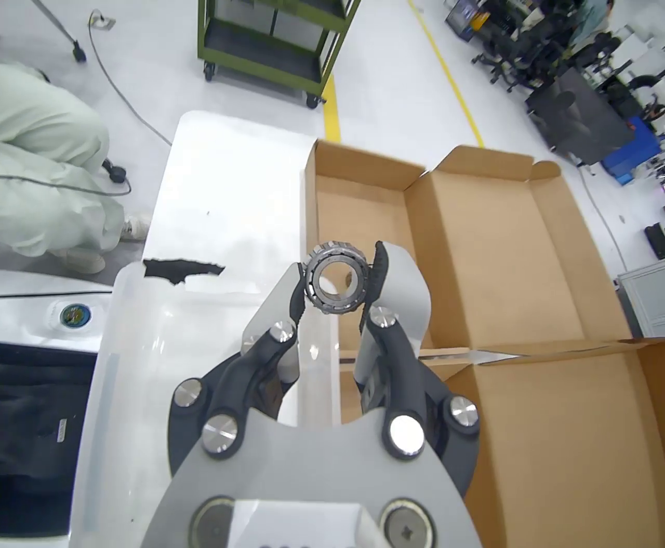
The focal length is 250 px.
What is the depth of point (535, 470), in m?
0.253
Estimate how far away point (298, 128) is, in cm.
131.1
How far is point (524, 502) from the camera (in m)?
0.244
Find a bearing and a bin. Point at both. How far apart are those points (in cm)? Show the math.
Bearing: at (336, 306), depth ≈ 12.8 cm
Bin: at (135, 332), depth ≈ 27.1 cm
Gap in the image plane ≈ 22.3 cm
Depth gap = 27.1 − 12.8 = 14.3 cm
Distance = √(gap in the image plane² + depth gap²) = √(22.3² + 14.3²) = 26.5 cm
